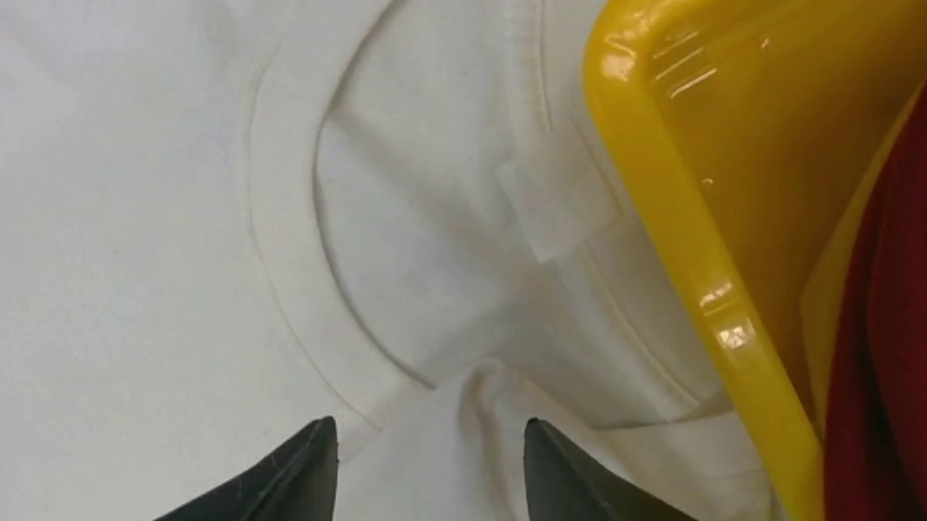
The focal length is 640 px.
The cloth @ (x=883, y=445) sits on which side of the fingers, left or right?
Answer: right
